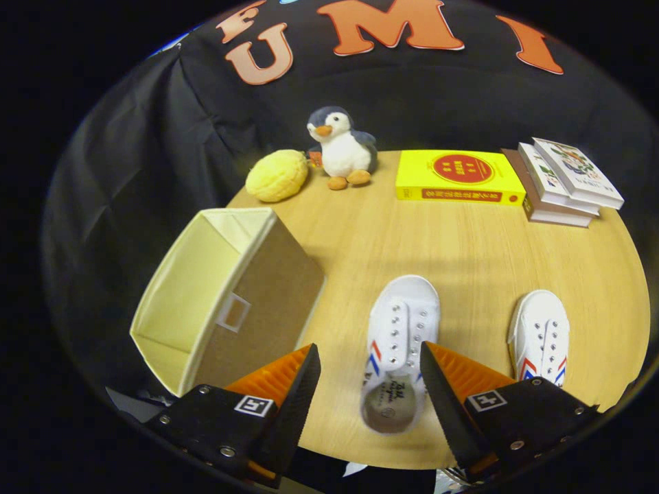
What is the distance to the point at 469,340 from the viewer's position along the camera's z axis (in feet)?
0.73

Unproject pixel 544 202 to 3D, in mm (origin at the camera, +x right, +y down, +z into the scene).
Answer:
(384, -102, 264)

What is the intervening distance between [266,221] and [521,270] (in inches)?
14.50

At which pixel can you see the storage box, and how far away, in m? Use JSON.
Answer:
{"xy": [222, 301], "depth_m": 0.200}

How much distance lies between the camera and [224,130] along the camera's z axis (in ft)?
2.67

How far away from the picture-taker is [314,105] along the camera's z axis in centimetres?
62.6

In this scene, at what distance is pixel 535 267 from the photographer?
0.24 metres

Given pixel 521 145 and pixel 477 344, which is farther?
pixel 521 145

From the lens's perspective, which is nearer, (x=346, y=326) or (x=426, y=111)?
(x=346, y=326)

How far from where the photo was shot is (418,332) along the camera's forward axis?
0.21 metres

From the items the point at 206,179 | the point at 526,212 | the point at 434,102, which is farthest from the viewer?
the point at 206,179

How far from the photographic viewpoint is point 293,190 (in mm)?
552

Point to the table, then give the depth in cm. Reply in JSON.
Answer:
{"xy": [468, 254], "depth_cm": 30.5}

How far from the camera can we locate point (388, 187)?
47.3cm

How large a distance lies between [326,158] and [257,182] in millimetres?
180

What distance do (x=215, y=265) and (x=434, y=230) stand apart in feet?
1.32

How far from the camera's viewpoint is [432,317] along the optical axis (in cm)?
21.9

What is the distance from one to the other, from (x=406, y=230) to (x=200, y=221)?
1.192 feet

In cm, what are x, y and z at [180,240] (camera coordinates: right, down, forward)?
(-24.6, -1.5, 31.3)
